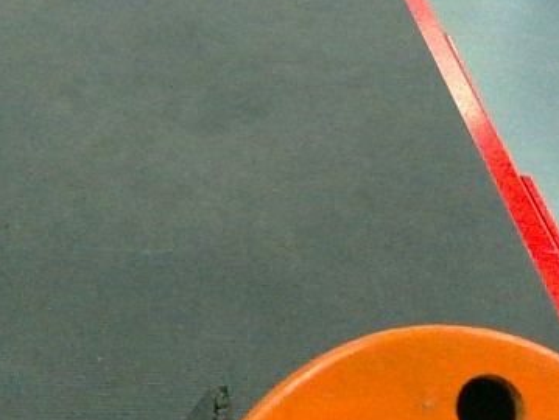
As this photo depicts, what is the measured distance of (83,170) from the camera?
433 millimetres

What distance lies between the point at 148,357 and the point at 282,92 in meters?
0.31

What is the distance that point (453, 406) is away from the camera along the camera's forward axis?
0.06 m

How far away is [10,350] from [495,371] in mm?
303

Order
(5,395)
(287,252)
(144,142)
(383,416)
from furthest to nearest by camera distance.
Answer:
(144,142) → (287,252) → (5,395) → (383,416)

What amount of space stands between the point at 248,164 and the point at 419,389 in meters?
0.41

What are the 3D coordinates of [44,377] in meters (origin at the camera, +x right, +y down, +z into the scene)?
(-0.117, 0.084, 0.306)

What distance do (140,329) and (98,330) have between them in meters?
0.02

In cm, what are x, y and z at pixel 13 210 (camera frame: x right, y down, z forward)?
(-16.8, 0.1, 39.2)

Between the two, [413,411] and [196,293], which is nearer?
[413,411]

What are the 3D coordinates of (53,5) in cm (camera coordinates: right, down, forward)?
(-22.2, -20.1, 62.4)

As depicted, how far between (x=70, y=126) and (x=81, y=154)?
37 millimetres

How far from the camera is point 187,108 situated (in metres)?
0.52

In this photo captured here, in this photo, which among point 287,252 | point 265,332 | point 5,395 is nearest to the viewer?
point 5,395

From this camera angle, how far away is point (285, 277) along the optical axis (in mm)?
382

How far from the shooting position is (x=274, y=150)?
488 mm

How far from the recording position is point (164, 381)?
1.029 ft

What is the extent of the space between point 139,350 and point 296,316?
3.61 inches

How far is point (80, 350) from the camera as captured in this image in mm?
321

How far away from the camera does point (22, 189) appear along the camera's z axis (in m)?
0.41

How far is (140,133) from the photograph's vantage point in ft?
1.57

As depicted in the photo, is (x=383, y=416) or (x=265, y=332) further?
(x=265, y=332)

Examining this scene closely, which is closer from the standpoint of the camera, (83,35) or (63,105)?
(63,105)
